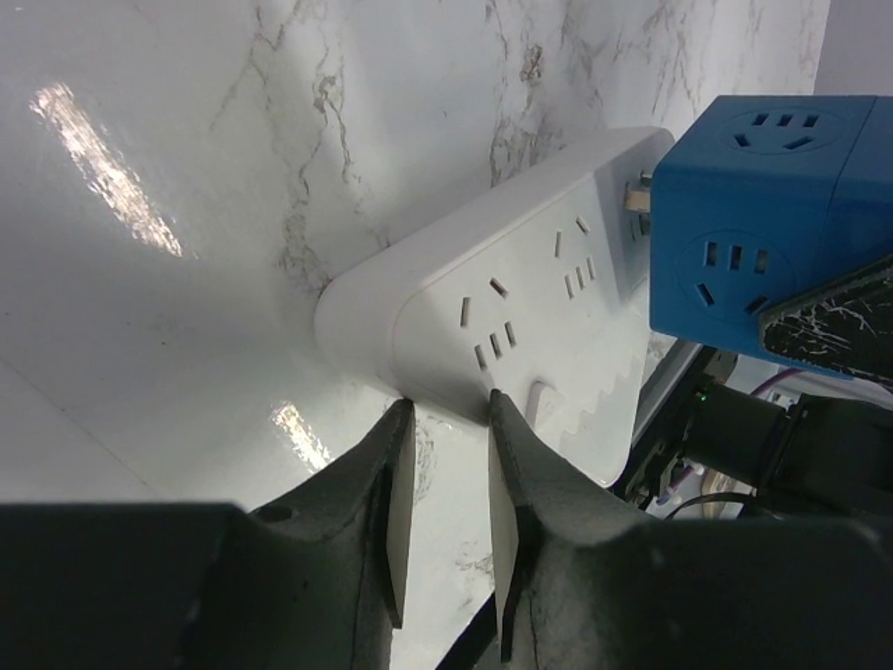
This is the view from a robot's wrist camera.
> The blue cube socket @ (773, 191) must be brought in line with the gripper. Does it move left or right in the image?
left
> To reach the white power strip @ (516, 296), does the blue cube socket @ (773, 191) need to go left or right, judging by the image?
left
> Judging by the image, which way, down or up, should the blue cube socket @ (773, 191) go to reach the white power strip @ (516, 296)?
down
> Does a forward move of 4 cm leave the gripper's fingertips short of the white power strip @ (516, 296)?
no
